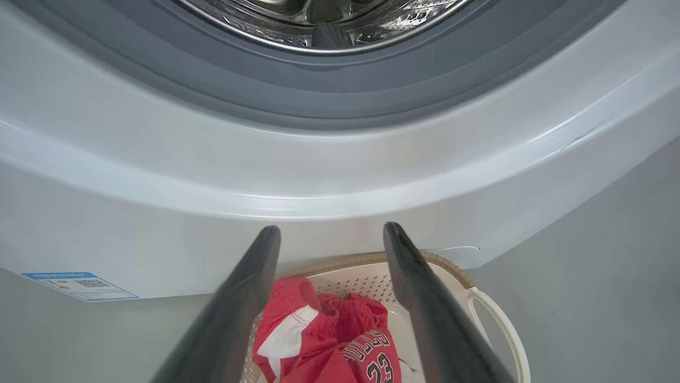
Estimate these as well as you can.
| pixel 198,193 depth | 17.6 centimeters |
| distance from camera to pixel 143,270 | 23.8 centimeters |
| range to pixel 120,15 | 10.5 centimeters |
| depth to pixel 485,90 | 14.9 centimeters |
